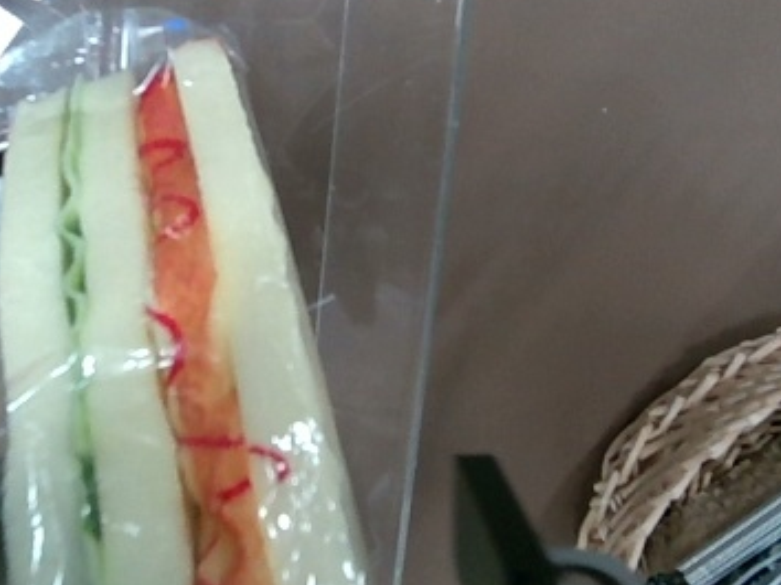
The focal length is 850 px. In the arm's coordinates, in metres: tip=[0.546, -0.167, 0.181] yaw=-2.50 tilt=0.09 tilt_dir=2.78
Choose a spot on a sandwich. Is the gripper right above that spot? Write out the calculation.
Sandwich: pixel (162, 400)
Spot straight below the gripper: (238, 472)
Error right in the image ≈ -0.012 m
Error up in the image ≈ 0.021 m
Image right, in the arm's axes = (cos(yaw), sin(yaw)) = (cos(-2.50), sin(-2.50)) = (-0.801, -0.598)
Image up, in the arm's axes = (-sin(yaw), cos(yaw)) = (0.598, -0.801)
Move = error right · image right + error up · image up = -0.012 · (-0.801, -0.598) + 0.021 · (0.598, -0.801) = (0.022, -0.010) m
Goal = tip + move = (0.546, -0.167) + (0.022, -0.010) = (0.568, -0.177) m
Distance to move = √(0.022² + (-0.010)²) = 0.024 m
Lined up (within 0.02 m)? 0.024 ≥ 0.02, so no
